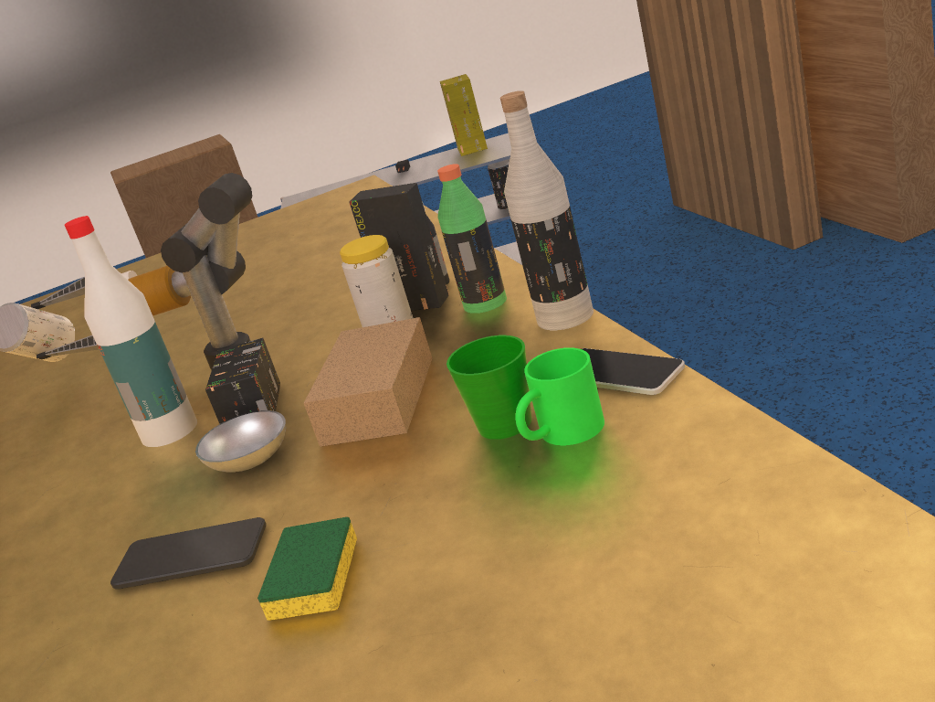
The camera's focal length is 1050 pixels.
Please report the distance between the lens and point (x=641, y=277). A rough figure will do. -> approximately 12 feet
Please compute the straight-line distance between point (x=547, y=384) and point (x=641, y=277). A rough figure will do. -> approximately 9 feet
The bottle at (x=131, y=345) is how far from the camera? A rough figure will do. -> approximately 4 feet
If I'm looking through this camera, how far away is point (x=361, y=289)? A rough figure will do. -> approximately 5 feet
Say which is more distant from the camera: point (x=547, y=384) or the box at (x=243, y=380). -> the box at (x=243, y=380)
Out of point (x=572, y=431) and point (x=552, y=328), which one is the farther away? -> point (x=552, y=328)
